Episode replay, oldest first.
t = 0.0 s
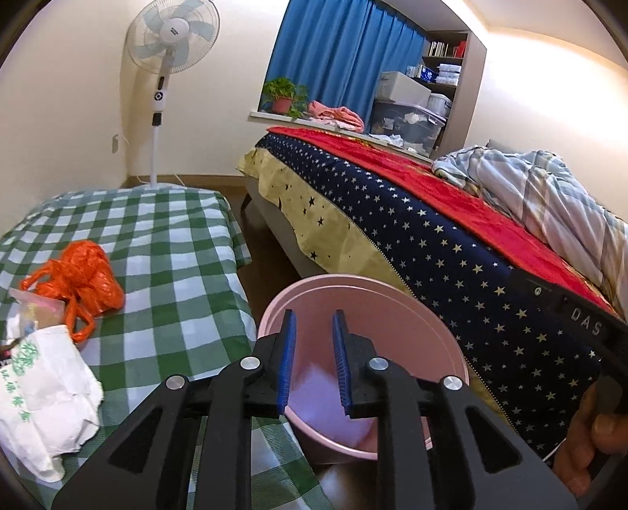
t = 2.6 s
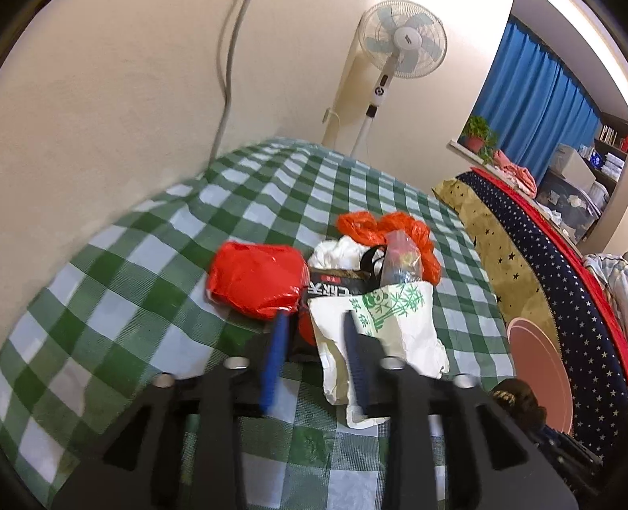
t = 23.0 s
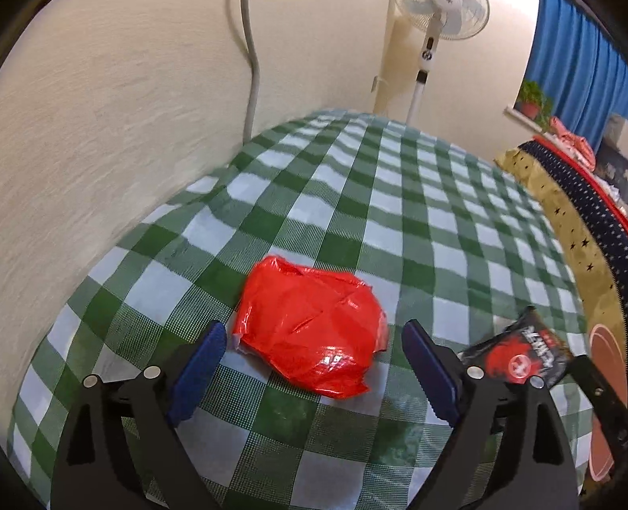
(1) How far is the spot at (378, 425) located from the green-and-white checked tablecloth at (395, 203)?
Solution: About 193 mm.
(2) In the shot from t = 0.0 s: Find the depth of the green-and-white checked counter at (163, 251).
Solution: About 272 mm.
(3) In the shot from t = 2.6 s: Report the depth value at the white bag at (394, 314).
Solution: About 166 mm.
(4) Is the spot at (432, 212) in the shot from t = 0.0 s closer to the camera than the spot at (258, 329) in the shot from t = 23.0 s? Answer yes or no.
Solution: No.
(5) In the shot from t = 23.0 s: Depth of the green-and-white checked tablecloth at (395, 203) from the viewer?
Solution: About 228 mm.
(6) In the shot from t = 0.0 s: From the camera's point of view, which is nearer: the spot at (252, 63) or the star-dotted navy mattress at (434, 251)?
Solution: The star-dotted navy mattress at (434, 251).
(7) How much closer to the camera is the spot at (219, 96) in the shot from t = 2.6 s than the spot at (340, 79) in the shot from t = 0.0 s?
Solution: 1619 mm.
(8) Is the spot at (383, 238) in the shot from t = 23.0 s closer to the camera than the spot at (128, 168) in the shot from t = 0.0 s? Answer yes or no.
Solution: Yes.
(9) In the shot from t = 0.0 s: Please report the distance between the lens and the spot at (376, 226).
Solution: About 396 mm.
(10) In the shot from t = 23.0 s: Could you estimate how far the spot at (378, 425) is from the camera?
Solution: About 100 mm.
